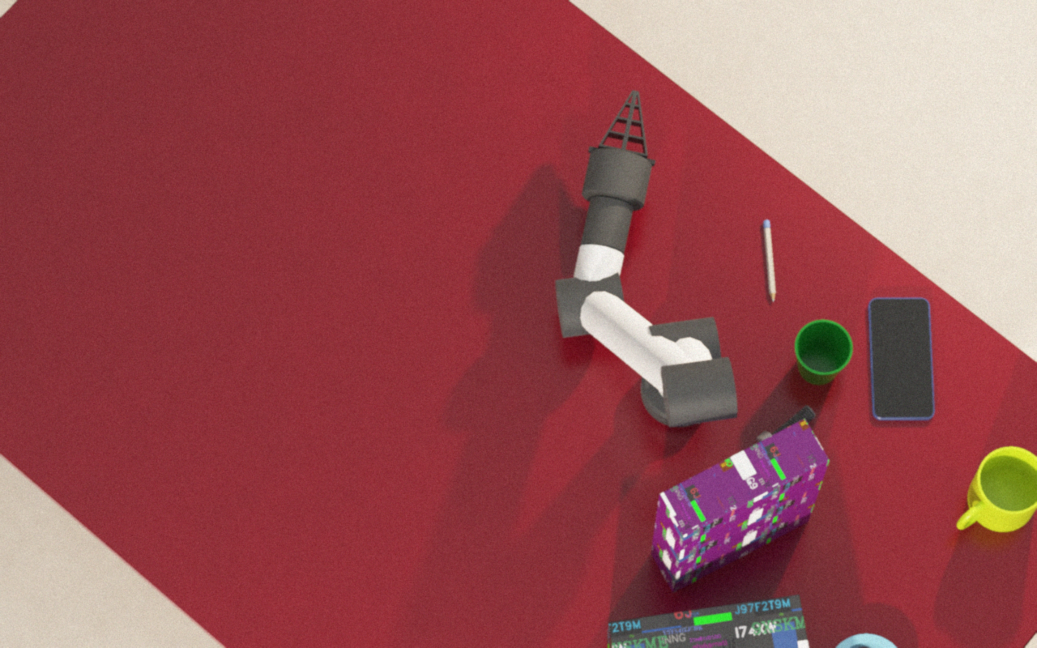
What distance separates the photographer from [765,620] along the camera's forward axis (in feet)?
11.591

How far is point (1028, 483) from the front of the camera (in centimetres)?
368.2

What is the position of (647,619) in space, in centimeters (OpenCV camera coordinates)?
(15.4, 35.3, 353.4)

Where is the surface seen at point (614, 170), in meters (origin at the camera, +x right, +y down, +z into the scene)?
(0.120, -0.192, 3.692)

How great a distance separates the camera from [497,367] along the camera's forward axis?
3.739 metres

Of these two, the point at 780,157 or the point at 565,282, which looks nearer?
the point at 565,282

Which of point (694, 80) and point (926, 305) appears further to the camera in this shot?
point (694, 80)

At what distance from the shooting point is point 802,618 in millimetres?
3533

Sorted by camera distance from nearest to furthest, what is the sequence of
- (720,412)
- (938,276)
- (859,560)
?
1. (720,412)
2. (859,560)
3. (938,276)

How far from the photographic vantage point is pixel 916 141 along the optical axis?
15.212ft

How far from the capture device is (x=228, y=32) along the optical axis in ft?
12.751

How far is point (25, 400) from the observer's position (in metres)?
3.729

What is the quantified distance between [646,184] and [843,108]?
1.017 m

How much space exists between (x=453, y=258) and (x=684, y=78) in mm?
1001

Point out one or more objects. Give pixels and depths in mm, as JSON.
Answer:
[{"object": "mug", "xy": [1003, 491], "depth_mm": 3678}, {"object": "box", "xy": [738, 505], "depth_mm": 3388}]

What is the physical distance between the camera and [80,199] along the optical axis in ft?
12.514

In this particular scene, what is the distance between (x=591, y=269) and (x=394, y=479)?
360 mm

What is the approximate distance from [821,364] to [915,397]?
12.3cm
